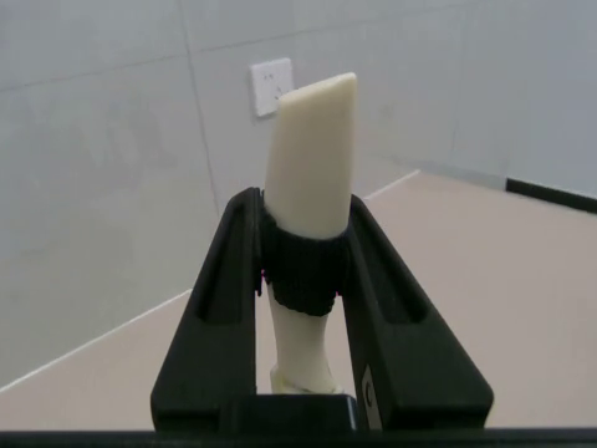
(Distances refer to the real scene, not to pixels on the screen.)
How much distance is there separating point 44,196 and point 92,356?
263 mm

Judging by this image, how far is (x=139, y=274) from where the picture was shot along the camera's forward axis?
0.635m

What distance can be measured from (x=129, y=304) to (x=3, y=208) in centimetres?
25.5

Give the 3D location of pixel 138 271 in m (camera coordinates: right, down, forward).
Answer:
(-0.257, 0.077, 0.631)

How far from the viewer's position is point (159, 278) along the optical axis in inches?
26.20

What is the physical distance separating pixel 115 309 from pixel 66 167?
0.255m

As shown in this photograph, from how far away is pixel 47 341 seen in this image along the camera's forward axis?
1.864 feet

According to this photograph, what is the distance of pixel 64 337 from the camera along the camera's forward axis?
58.4 centimetres

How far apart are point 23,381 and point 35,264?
18.4 cm

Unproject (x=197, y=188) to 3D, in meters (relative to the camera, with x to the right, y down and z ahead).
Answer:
(-0.162, -0.056, 0.637)

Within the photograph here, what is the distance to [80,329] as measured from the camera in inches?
23.54

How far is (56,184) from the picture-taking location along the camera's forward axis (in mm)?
485

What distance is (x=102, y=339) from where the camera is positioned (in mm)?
624

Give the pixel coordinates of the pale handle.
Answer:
[314, 137]

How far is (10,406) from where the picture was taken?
51.6cm
